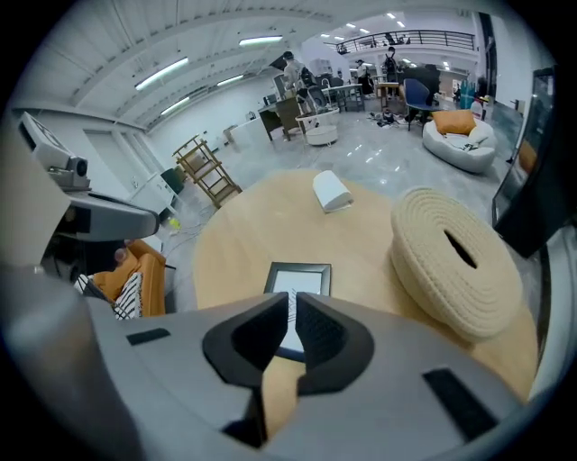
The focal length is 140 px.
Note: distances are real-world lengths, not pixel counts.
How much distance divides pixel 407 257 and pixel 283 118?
2888 millimetres

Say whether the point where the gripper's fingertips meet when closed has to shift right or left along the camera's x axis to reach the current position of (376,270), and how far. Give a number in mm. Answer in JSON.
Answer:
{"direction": "right", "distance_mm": 147}

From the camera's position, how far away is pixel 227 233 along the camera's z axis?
0.38 metres

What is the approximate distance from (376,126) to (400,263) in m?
2.73

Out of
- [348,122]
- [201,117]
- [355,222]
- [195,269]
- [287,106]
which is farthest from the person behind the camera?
[201,117]

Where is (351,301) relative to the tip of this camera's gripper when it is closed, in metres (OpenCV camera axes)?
(0.098, 0.061, 0.075)

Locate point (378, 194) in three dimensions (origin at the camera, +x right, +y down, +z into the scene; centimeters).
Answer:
(21.2, -7.8, 29.4)

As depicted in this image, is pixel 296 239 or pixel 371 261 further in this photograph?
pixel 296 239

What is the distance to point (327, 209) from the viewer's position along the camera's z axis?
30.3 cm

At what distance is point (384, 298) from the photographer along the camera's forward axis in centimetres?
16.6

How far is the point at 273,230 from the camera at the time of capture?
329mm

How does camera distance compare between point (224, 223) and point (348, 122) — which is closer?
point (224, 223)

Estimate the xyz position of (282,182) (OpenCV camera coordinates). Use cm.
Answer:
(-3.1, -15.7, 46.2)

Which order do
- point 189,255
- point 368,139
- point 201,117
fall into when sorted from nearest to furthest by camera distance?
point 189,255 → point 368,139 → point 201,117

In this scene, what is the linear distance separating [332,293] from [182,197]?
3539 mm

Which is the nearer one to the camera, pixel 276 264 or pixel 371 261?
pixel 371 261

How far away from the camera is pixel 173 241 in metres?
1.43

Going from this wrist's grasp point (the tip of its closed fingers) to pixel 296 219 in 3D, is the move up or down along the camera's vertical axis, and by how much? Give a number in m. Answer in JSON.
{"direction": "up", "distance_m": 0.071}

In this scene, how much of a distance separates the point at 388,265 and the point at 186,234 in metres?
1.90

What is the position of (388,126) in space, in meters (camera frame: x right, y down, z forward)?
(1.623, -1.690, 1.675)

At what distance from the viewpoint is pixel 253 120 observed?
290.5cm

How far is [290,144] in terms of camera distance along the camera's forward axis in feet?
7.24

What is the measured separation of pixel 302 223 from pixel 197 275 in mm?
311

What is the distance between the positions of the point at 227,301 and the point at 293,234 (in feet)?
0.66

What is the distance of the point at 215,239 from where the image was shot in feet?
1.26

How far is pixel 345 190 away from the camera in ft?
0.94

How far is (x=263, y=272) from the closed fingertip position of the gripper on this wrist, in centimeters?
16.9
